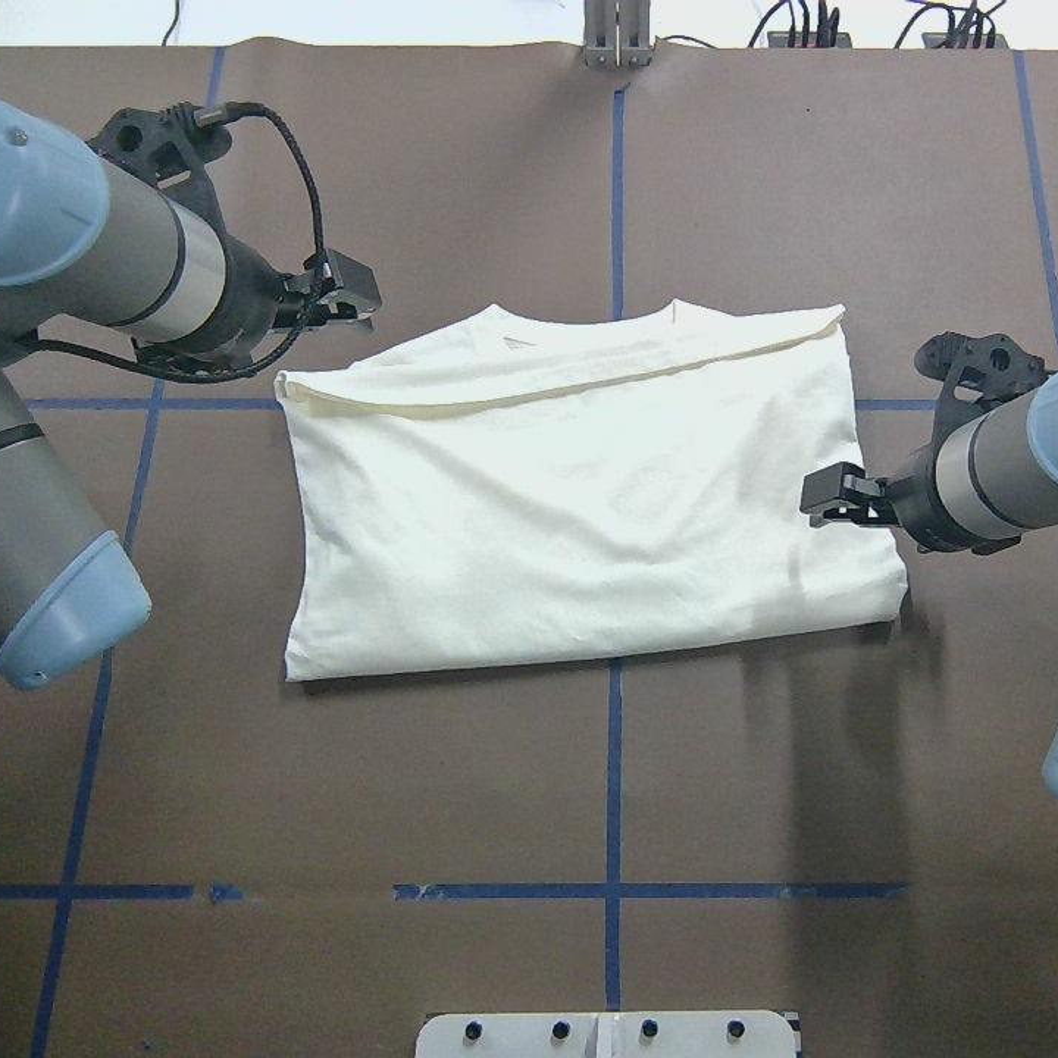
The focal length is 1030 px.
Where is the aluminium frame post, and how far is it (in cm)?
(616, 33), 99.1 cm
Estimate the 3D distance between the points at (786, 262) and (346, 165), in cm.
43.1
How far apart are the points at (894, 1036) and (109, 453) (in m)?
0.777
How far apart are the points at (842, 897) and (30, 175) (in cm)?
66.7
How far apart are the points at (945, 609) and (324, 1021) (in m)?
0.559
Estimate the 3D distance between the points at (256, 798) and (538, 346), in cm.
43.3
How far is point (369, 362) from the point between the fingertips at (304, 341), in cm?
17.0
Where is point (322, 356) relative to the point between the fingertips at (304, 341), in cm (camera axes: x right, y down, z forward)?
-4.4, -2.0, 18.0
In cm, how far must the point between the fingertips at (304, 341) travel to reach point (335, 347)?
19.2
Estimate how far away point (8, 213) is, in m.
0.411
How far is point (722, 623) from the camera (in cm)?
81.1
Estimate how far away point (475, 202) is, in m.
0.975
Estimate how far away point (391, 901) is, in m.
0.757
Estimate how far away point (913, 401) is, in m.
0.899
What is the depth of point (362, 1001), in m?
0.731
